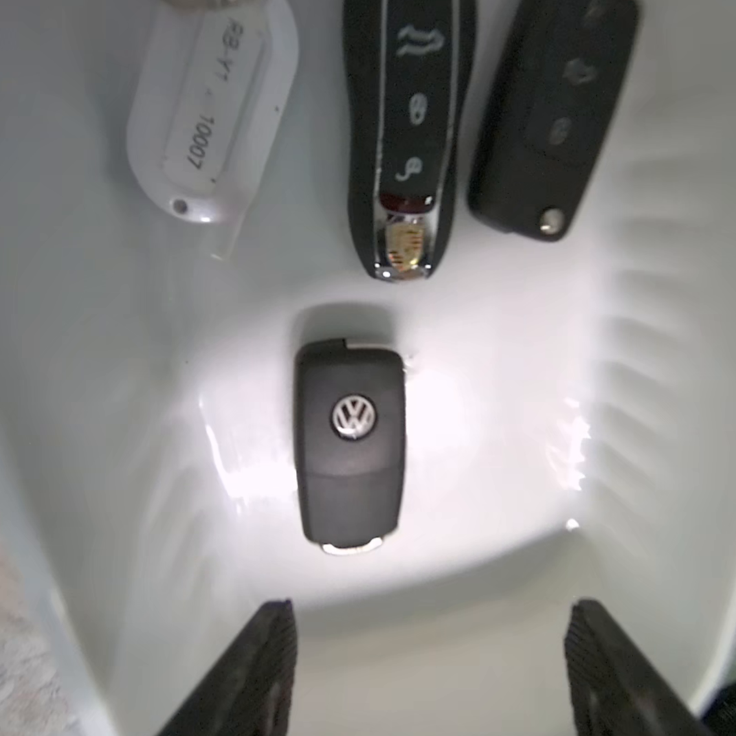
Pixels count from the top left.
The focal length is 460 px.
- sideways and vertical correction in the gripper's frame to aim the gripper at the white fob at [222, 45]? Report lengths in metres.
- You'd move 0.05m to the left and 0.10m up.
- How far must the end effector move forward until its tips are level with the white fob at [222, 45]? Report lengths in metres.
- 0.07m forward.
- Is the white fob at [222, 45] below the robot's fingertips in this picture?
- No.
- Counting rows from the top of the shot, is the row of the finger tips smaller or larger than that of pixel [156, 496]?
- The row number is larger for the finger tips.
